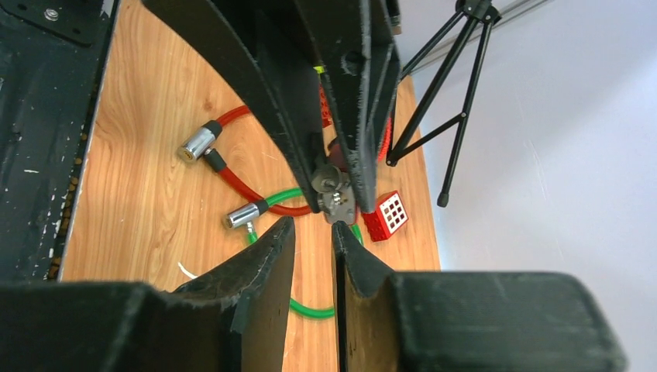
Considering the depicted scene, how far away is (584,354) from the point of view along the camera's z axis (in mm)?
29

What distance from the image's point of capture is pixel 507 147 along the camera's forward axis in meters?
0.743

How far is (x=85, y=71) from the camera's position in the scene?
1.079ft

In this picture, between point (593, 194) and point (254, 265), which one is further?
point (593, 194)

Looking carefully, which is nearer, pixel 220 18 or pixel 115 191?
pixel 220 18

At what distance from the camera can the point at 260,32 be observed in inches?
4.81

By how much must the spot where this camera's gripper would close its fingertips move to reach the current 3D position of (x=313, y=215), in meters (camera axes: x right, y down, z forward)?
(-0.012, 0.030, 0.360)

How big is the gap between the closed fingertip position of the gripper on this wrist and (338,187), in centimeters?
2.1

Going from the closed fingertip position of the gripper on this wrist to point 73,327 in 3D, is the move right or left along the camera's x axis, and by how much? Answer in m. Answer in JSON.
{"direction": "left", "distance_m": 0.018}

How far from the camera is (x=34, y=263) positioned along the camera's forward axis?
26.6 centimetres

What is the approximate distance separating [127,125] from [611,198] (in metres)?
0.776

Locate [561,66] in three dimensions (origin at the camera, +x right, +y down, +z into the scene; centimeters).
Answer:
(50.5, -25.2, 70.3)

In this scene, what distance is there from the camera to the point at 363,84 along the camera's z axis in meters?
0.119

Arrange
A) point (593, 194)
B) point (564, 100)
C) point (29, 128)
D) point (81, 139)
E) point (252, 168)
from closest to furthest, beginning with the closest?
point (29, 128) → point (81, 139) → point (252, 168) → point (593, 194) → point (564, 100)

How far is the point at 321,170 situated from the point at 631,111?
733mm

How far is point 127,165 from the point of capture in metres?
0.335

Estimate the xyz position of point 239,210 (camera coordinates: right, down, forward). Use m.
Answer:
(-0.102, 0.031, 0.394)

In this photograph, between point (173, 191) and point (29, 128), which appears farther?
point (173, 191)

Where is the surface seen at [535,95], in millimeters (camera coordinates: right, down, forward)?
(464, -195, 726)

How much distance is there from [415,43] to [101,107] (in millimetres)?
771

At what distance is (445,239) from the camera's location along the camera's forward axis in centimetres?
79.4

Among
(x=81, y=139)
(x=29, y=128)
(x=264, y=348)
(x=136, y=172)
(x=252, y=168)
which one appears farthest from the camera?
(x=252, y=168)

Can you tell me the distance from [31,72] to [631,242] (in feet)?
2.825

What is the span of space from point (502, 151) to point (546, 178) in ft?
0.357

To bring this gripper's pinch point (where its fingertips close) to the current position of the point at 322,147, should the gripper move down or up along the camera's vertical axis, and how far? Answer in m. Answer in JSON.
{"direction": "up", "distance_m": 0.037}

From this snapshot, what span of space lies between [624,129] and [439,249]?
421 mm

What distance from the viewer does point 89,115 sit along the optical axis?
0.322 metres
